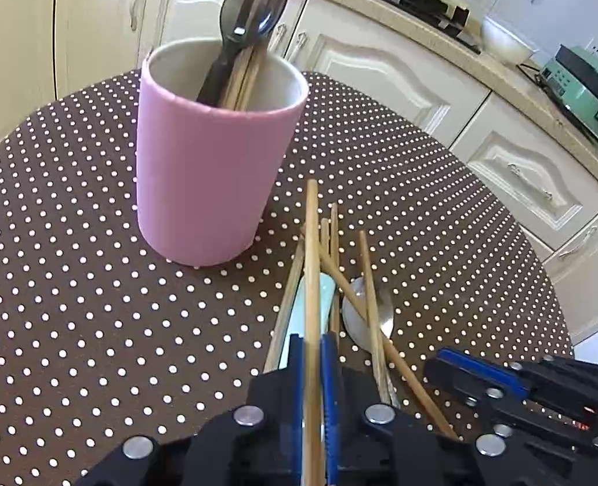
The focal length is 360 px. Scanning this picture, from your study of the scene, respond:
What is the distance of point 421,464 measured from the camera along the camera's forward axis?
62 millimetres

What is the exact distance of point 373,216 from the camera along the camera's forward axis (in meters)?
0.294

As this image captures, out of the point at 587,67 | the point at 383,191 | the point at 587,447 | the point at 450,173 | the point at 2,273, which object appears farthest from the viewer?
the point at 587,67

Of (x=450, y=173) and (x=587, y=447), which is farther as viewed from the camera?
(x=450, y=173)

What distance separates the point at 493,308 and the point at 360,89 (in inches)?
22.36

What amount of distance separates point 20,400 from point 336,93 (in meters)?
0.431

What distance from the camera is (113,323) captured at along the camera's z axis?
6.74 inches

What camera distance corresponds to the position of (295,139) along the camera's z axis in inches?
12.60

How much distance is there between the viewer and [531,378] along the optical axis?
156 mm

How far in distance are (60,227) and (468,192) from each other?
1.307 feet

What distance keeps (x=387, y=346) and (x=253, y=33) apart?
194mm

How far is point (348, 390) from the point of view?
0.091 m

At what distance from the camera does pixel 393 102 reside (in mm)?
691

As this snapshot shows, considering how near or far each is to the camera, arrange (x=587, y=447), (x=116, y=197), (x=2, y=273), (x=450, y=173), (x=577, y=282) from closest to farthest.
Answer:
(x=587, y=447), (x=2, y=273), (x=116, y=197), (x=450, y=173), (x=577, y=282)

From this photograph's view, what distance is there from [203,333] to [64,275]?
0.090 meters

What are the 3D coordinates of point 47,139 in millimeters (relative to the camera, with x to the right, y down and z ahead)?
(-201, -84, 227)

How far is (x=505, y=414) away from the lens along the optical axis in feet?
0.426

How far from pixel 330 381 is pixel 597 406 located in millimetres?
154

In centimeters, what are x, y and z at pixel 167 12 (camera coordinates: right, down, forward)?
(-31.9, -55.8, 69.2)

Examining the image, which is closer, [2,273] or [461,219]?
[2,273]

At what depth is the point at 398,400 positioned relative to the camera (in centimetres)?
19.7

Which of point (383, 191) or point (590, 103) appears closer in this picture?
point (383, 191)

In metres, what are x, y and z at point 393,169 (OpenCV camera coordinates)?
(0.095, -0.074, 0.347)
